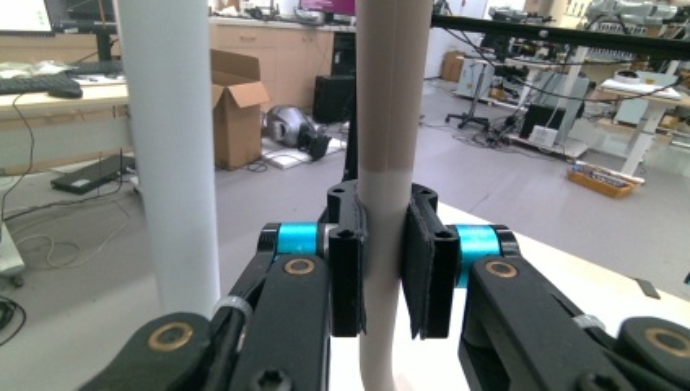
Range to pixel column 542, row 168? A rough figure will do.
Answer: around 2.8 m
Range to pixel column 635, row 95? A rough figure will do.
Answer: around 2.6 m
Range to pixel column 583, row 188? A rough figure will do.
Answer: around 2.5 m
Range to pixel column 503, row 129? A rough figure will do.
Answer: around 3.4 m
Range to pixel column 646, row 210? A rough figure will do.
Answer: around 2.3 m
